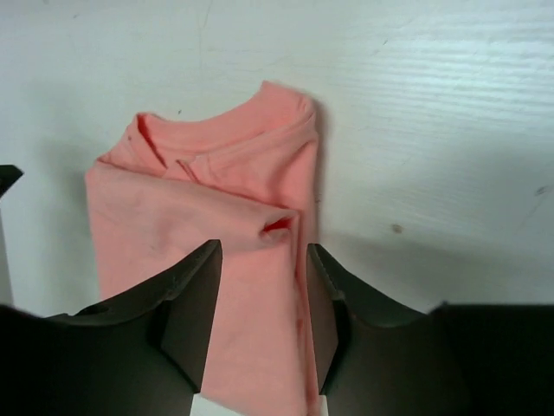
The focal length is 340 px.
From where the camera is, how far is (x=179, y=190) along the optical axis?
27.7cm

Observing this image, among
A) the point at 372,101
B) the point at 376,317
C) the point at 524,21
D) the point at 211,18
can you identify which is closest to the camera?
the point at 376,317

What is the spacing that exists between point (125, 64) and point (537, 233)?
14.20 inches

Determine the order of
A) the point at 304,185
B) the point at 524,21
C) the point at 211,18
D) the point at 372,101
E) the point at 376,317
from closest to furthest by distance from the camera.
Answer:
the point at 376,317 < the point at 524,21 < the point at 372,101 < the point at 304,185 < the point at 211,18

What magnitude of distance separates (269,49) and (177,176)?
0.132m

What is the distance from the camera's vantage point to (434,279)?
0.199 meters

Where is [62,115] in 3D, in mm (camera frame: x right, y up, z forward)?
(-271, 123, 424)

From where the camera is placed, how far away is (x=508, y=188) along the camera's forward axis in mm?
170

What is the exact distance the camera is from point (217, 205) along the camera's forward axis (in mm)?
253

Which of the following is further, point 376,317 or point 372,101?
point 372,101

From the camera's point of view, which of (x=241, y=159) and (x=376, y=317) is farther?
(x=241, y=159)

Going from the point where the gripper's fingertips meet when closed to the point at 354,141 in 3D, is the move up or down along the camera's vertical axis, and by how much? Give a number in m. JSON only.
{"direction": "up", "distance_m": 0.061}

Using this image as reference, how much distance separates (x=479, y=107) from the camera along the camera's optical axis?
17.1cm

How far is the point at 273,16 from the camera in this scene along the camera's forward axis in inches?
9.00

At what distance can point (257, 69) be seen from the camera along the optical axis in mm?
244

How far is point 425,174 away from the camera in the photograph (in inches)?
7.56

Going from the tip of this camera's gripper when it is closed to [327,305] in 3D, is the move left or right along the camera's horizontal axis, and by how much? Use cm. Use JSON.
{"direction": "right", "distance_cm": 2.1}

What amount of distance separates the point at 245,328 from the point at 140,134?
7.97 inches

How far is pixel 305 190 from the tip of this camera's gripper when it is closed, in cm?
9.1

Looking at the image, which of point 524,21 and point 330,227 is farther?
point 330,227

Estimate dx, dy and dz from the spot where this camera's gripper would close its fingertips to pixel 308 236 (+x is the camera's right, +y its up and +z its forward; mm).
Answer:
(28, 1, 85)

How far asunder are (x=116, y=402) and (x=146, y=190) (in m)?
0.252

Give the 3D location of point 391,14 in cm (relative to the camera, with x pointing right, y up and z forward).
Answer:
(6.4, 11.1, 18.7)

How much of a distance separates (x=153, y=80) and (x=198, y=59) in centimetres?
6.2

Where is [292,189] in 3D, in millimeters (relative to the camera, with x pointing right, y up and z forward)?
(10, 17, 236)

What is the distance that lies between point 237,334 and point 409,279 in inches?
6.10

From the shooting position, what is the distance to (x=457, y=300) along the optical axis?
0.194 m
